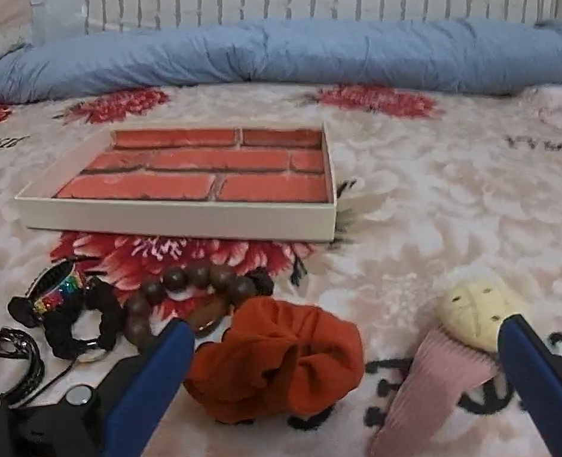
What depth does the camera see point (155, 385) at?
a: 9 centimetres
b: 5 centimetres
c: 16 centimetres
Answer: a
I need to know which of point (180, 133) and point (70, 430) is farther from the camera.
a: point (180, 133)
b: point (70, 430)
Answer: a
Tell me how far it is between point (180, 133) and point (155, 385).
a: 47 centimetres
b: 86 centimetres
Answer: a
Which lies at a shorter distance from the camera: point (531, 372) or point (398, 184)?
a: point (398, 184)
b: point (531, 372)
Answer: b
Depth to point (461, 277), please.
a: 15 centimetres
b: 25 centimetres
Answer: b
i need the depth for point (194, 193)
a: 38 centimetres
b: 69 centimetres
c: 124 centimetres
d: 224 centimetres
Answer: a
